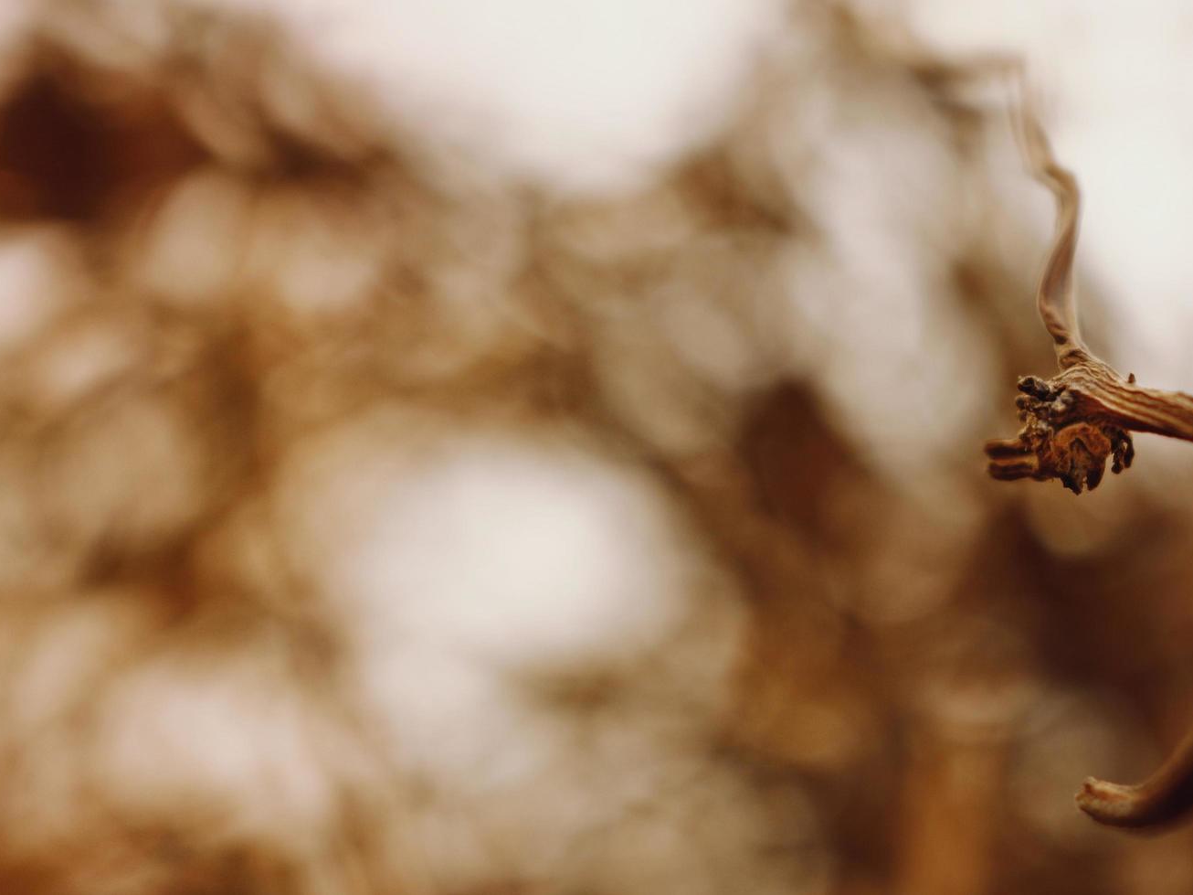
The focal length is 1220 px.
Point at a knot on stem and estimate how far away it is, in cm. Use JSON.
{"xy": [1058, 441], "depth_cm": 11.5}
